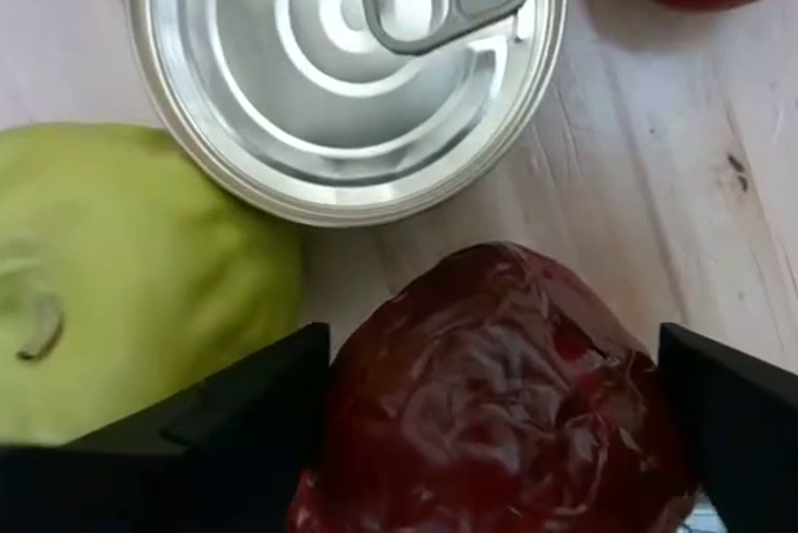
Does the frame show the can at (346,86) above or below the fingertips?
Above.
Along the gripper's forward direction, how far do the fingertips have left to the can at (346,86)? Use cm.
1.2
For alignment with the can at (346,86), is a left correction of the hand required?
Yep.
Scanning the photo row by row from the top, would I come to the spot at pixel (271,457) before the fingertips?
Nope.
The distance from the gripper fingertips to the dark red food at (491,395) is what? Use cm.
3.1
